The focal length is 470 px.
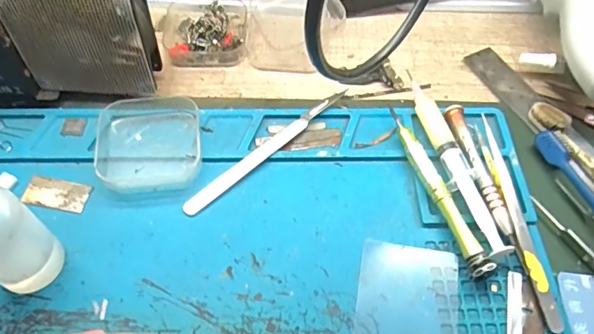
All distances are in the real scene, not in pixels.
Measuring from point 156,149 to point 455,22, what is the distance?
0.261m

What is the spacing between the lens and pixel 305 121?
12.39 inches

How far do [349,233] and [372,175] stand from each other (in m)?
0.044

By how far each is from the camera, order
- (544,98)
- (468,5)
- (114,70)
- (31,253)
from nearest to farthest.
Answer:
(31,253), (114,70), (544,98), (468,5)

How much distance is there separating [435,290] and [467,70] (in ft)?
0.593

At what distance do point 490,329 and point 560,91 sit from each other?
19.4 centimetres

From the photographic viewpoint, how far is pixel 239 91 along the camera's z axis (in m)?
0.344

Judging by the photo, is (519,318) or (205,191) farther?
(205,191)

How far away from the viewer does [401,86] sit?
0.346 m

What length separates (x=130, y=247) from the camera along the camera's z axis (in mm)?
273

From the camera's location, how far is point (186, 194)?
0.289 metres

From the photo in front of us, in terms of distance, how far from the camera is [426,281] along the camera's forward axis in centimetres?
26.5

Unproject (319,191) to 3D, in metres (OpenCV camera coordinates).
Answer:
(0.014, 0.015, 0.295)

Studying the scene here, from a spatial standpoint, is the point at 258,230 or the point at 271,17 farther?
the point at 271,17

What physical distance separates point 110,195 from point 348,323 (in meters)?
0.161

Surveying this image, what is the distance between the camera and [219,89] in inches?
13.57

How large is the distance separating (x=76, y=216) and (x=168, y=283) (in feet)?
0.239

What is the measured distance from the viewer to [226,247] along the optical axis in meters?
0.273

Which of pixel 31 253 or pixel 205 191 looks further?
pixel 205 191

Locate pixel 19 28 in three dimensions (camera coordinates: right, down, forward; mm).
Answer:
(-165, -83, 281)

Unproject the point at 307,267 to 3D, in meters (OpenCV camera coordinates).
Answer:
(0.006, 0.057, 0.268)

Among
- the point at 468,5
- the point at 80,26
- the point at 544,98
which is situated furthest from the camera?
the point at 468,5

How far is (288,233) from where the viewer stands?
0.279 m
